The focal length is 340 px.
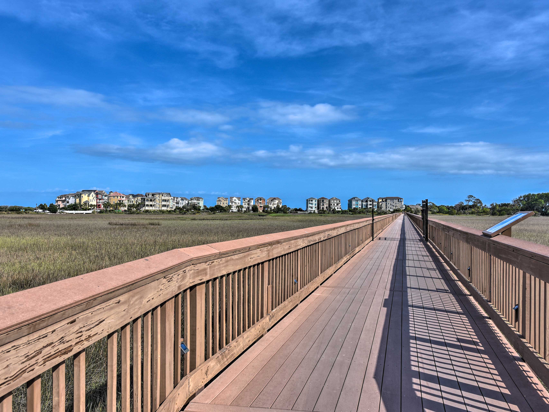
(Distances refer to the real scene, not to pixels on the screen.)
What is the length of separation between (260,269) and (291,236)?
933mm

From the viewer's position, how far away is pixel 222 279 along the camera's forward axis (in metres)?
3.00

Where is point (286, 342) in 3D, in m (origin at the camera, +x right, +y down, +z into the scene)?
(0.13, 1.43, 3.61)

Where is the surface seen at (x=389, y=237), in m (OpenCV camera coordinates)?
(5.72, 1.60, 17.14)

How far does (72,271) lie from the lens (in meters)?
8.45

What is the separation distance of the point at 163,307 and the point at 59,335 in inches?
33.2

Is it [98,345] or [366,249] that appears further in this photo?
[366,249]

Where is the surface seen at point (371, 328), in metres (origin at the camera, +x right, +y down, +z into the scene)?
(1.15, 1.46, 4.11)

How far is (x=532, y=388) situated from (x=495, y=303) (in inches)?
73.9

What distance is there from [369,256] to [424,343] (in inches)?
268

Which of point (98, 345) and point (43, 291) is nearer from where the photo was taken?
point (43, 291)

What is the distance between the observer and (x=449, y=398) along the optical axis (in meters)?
2.60

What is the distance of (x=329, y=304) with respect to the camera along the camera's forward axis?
5076 millimetres

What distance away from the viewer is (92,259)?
34.4ft

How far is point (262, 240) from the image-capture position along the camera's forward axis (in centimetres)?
360

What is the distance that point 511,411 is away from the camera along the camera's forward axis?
7.91 ft

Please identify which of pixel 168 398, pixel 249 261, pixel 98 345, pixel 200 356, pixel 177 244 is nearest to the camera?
pixel 168 398

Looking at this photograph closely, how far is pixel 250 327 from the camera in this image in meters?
3.44

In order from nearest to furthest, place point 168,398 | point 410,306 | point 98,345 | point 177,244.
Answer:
point 168,398 → point 98,345 → point 410,306 → point 177,244

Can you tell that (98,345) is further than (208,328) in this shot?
Yes

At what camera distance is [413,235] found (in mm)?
20496

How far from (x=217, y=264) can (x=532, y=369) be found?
2.82 meters

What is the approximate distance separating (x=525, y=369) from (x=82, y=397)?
3477 millimetres
